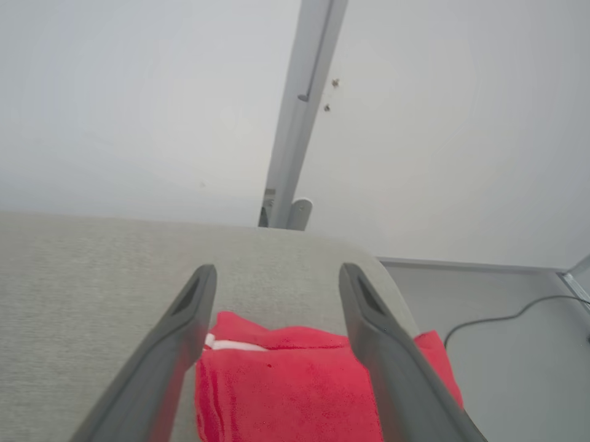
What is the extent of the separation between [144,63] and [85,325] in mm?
326

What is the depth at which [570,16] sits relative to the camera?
526 millimetres

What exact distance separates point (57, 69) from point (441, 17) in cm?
56.0

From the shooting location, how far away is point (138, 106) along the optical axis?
0.410 metres

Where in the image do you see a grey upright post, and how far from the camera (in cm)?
[301, 110], 51.6 cm

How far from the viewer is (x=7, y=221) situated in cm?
30.0

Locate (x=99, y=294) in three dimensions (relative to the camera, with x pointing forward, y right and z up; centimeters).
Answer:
(26.7, -18.2, -6.9)

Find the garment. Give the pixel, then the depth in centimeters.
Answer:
(277, 386), 22.0 centimeters

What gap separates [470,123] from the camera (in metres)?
0.650

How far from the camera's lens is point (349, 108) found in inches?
21.52

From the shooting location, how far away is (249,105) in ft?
1.503

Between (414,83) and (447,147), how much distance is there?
190 millimetres

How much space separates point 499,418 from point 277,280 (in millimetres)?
638

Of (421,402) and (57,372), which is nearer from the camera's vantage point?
(421,402)

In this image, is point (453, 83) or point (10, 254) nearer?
point (10, 254)

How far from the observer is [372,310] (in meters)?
0.086

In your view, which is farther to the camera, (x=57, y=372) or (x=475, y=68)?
(x=475, y=68)

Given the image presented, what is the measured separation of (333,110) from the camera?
0.540m

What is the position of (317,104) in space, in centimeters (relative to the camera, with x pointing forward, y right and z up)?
(51.9, 3.8, 19.8)

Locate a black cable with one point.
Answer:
(523, 309)
